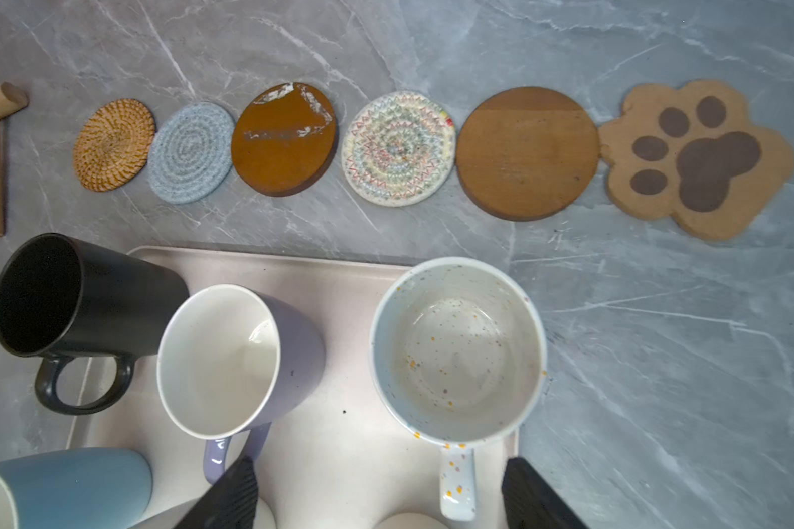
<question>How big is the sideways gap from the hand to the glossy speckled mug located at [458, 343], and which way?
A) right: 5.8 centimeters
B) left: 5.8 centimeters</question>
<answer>A</answer>
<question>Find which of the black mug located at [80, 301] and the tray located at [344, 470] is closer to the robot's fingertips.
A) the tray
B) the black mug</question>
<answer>A</answer>
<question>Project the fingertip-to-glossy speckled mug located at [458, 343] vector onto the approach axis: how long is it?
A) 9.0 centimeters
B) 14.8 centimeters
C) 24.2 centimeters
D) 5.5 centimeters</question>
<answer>B</answer>
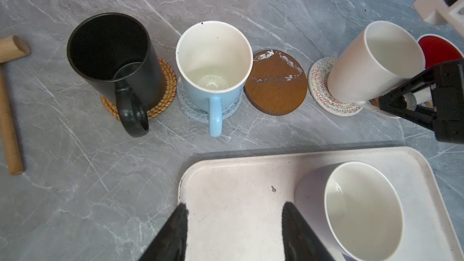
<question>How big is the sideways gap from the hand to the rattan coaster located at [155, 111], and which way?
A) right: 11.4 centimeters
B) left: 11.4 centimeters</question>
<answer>B</answer>
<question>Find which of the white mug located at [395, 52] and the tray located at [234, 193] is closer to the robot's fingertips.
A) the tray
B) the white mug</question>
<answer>A</answer>
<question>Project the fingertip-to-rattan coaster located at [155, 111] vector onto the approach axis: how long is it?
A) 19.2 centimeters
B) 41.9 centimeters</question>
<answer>A</answer>
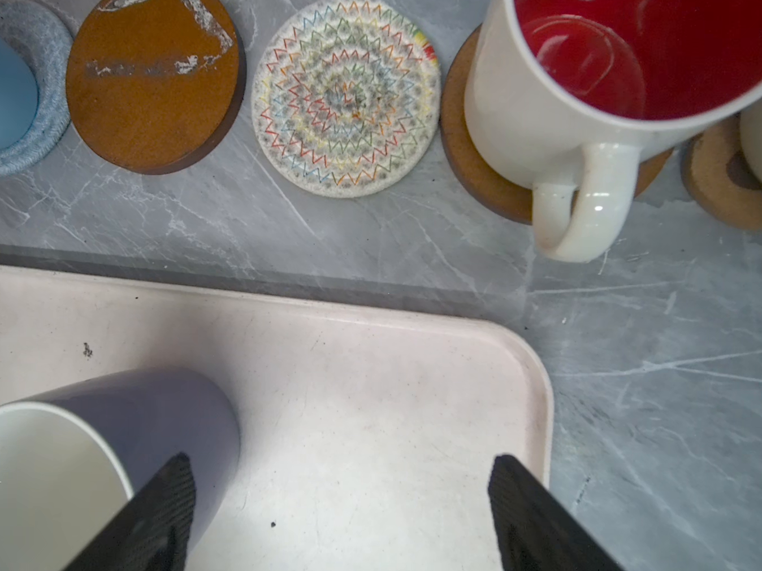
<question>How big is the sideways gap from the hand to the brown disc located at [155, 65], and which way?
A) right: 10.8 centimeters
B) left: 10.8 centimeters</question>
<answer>B</answer>
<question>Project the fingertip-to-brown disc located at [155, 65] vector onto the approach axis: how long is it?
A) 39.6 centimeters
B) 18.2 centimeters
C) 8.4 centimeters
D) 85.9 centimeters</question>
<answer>B</answer>
